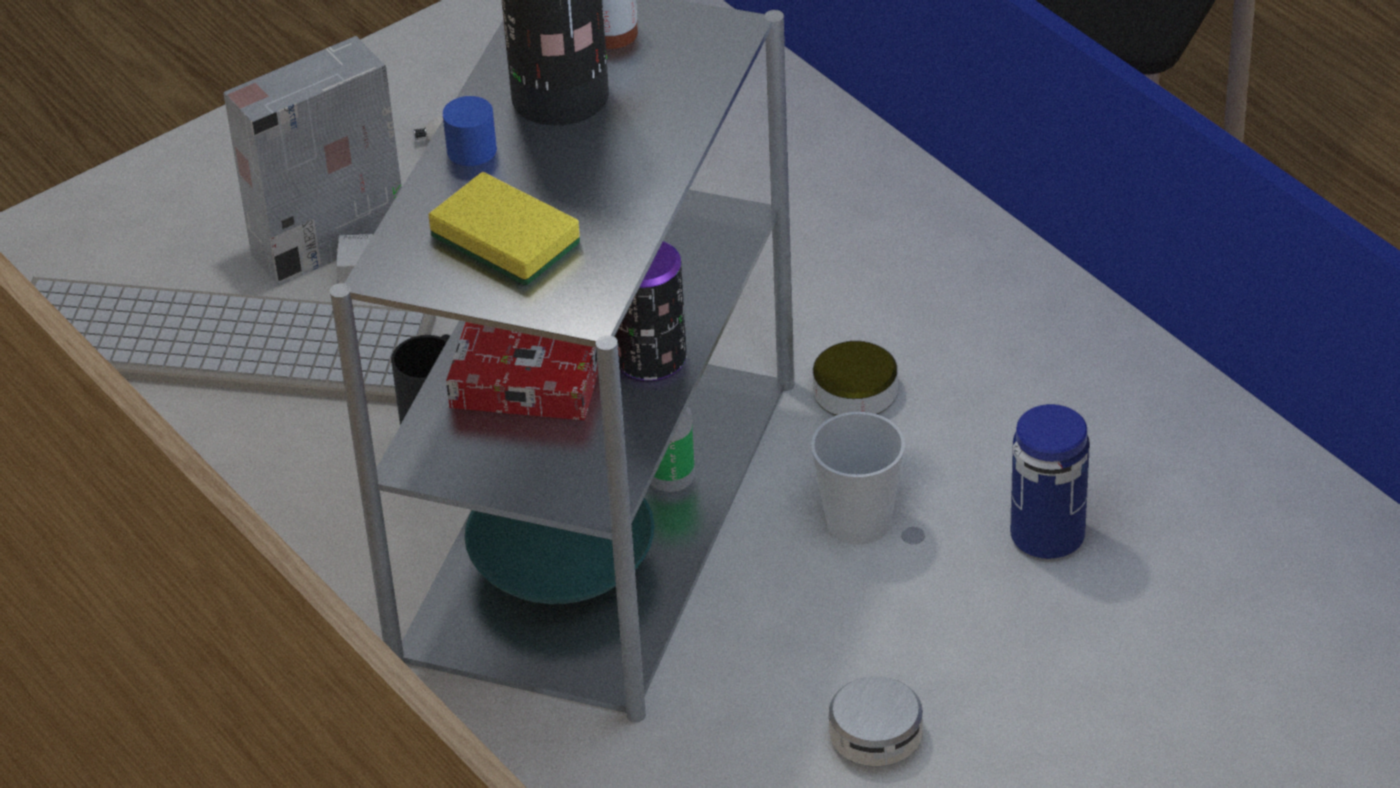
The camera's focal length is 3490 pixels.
Operator: How far off is the can seen at (655, 321) from whoever took this picture? [meters]
Robot: 3.13 m
Operator: I'm wondering how far the coin seen at (913, 535) is from the can seen at (655, 321). [meters]
Robot: 0.39 m
Operator: Let me check the distance from the jar seen at (1049, 481) to the sponge seen at (504, 228). [meters]
Robot: 0.61 m
Operator: Report the depth value at the sponge seen at (504, 228). [meters]
Robot: 2.96 m
Operator: Guess how far the jar seen at (1049, 481) is from the lens. [meters]
Robot: 3.25 m
Operator: How far does pixel (855, 354) lie from the point of view of this shot? [meters]
Robot: 3.50 m
